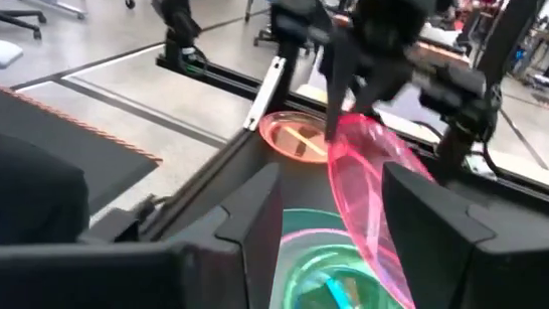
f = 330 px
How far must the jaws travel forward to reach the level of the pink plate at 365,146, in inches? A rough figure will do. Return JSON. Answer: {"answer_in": 5}
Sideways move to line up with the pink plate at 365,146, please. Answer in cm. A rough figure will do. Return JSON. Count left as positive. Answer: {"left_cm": -4}
